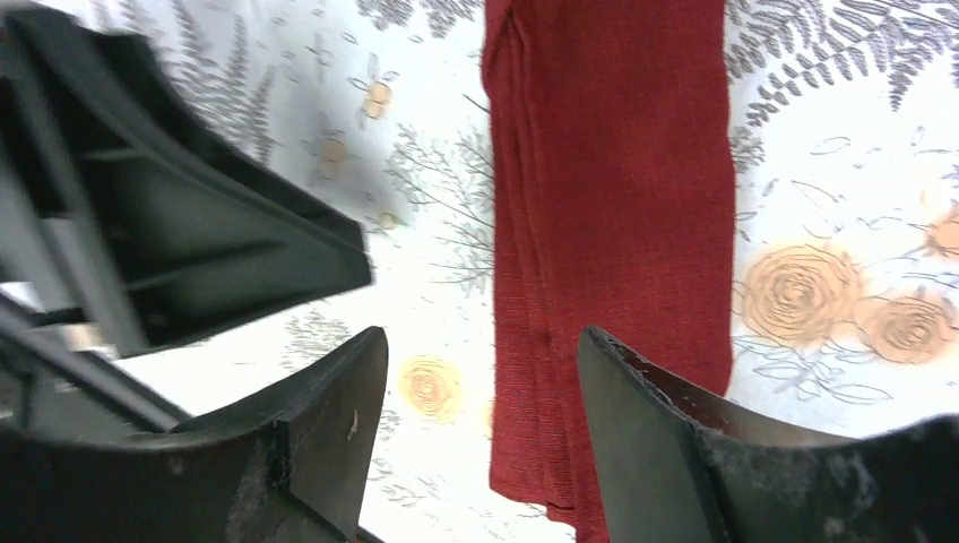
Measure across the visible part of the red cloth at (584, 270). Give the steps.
Actual size ≈ 9.4 cm
Edges: (496, 272), (731, 267)
Size in pixels = √((731 - 496)² + (272 - 267)²) = 235 px
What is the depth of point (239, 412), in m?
0.084
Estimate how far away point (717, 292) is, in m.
0.188
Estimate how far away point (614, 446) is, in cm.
11.0
